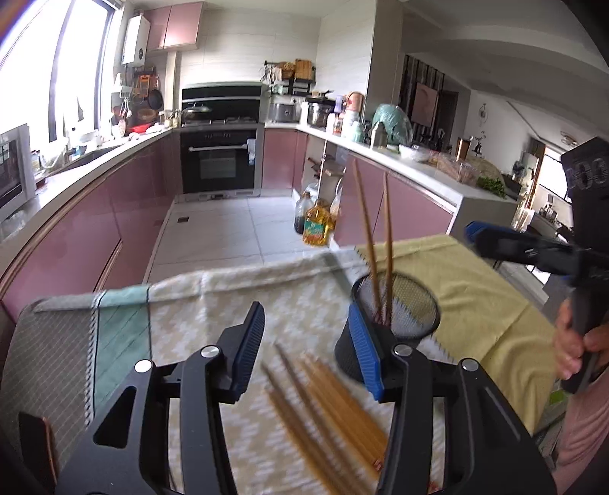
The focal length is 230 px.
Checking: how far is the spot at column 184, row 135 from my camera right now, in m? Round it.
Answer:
1.78 meters
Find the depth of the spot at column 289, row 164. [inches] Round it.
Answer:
92 inches
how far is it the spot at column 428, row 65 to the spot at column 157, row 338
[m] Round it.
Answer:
4.35 meters
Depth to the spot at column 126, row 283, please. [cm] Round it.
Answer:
87 centimeters
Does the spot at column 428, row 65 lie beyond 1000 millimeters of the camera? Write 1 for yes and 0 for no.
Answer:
1
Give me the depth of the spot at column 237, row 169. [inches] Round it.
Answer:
86 inches
